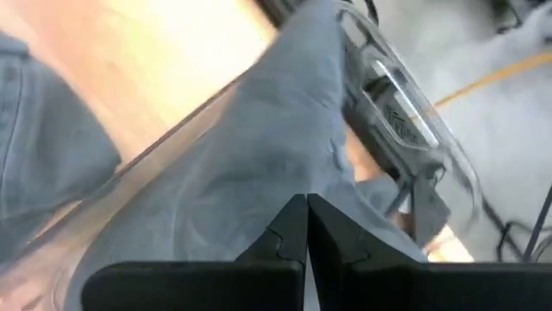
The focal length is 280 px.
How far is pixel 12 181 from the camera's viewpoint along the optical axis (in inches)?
4.78

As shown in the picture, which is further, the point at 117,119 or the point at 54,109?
the point at 117,119

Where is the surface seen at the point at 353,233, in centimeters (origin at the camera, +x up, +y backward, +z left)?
(-2.0, -7.2, -1.9)

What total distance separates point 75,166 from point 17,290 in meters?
0.092

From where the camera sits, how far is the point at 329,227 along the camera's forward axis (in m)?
0.076

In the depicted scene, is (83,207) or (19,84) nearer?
(19,84)

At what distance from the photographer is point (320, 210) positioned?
8.8 centimetres

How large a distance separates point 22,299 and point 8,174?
9.1cm

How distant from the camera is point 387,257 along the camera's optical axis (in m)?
0.060

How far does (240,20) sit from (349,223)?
8.83 inches

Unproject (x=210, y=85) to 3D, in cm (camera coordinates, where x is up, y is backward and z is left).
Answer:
(5.8, -22.7, 5.5)

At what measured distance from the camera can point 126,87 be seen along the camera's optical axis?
7.88 inches

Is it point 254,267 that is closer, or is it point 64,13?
point 254,267

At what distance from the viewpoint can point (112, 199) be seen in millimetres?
187

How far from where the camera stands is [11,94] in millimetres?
133

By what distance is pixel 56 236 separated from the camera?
17.2cm

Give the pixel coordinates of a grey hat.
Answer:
[258,164]

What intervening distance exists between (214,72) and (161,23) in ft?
0.176
